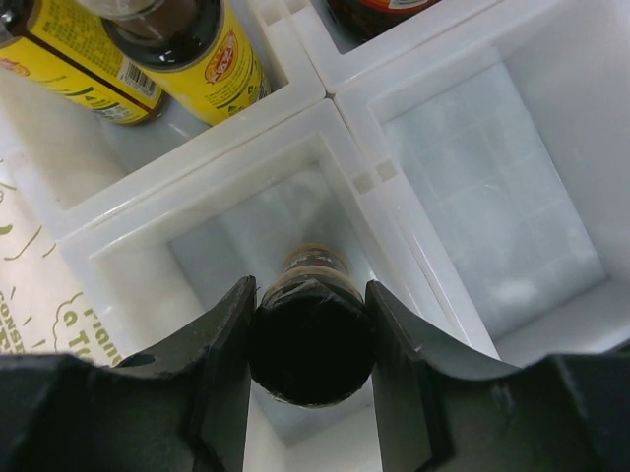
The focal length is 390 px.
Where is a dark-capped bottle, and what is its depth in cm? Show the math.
Pixel: (311, 359)
Edge pixels: (251, 326), (372, 326)
Size in pixels = 372 - 251 = 121 px
True size ≈ 3.7 cm
Distance from the camera = focal length × true size / size in pixels = 390 × 3.7 / 121 = 11.9 cm
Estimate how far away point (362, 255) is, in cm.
22.5
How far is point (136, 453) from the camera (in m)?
0.06
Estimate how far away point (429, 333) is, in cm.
9.1
